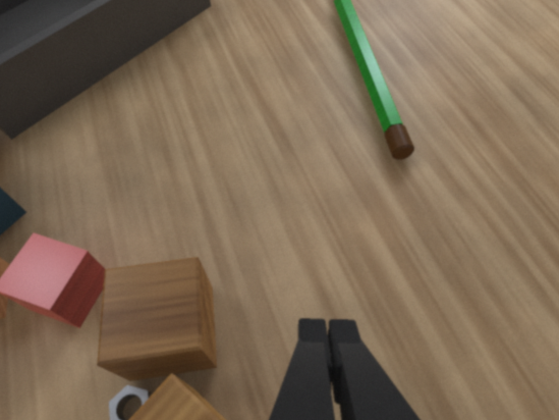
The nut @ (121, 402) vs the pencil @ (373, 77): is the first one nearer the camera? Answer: yes
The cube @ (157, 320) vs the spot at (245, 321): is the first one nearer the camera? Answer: yes
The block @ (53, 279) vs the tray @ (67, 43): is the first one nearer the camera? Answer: yes
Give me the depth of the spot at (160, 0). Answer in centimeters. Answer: Approximately 23.2 cm.
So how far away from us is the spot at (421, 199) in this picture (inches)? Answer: Close to 7.3 in.
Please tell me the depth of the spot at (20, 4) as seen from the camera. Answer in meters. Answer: It's roughly 0.263 m from the lens.
